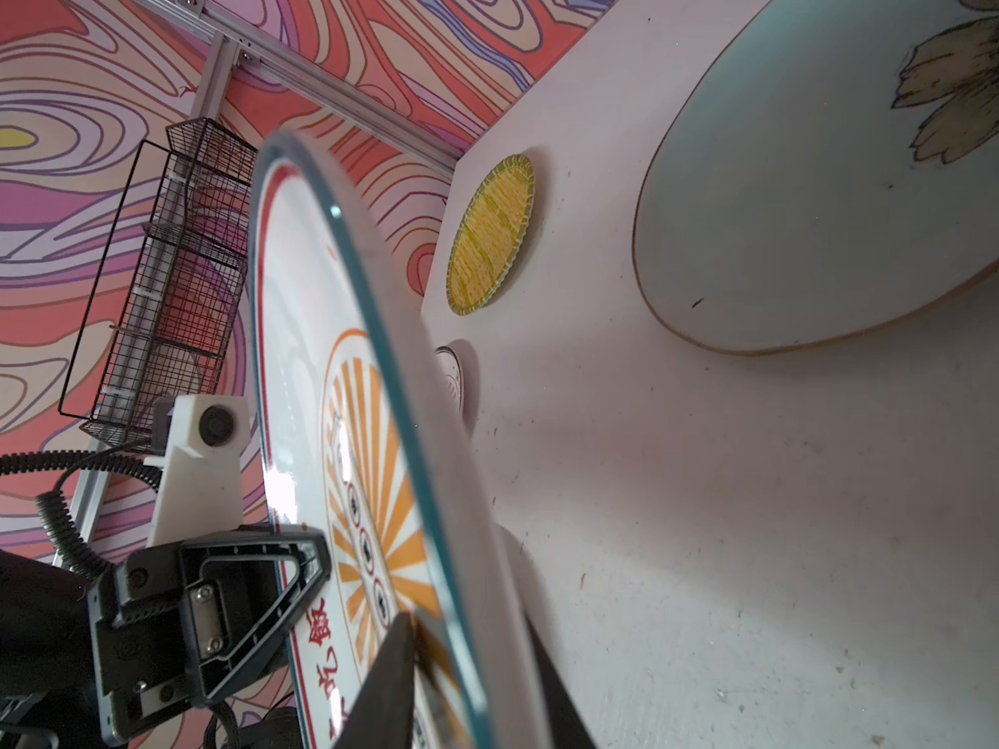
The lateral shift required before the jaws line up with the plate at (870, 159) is 7.3 in right.
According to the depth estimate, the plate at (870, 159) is 7.9 in from the camera.
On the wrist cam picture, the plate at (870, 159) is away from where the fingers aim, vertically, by 3.4 in up.
